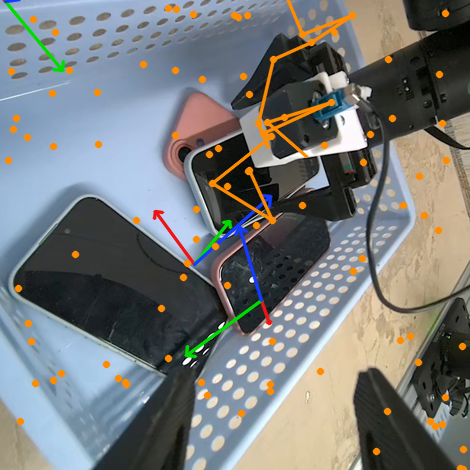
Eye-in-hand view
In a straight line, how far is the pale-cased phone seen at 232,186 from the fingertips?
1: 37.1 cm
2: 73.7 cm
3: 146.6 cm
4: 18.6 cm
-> 4: 18.6 cm
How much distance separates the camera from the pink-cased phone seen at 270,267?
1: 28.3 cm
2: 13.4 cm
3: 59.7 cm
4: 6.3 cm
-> 1: 28.3 cm
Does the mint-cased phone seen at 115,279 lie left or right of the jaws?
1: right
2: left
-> 2: left
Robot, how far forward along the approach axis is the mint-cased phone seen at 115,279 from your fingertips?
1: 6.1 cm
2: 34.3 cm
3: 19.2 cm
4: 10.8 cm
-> 4: 10.8 cm
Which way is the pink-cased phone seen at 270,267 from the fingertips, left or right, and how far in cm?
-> Left: 0.8 cm
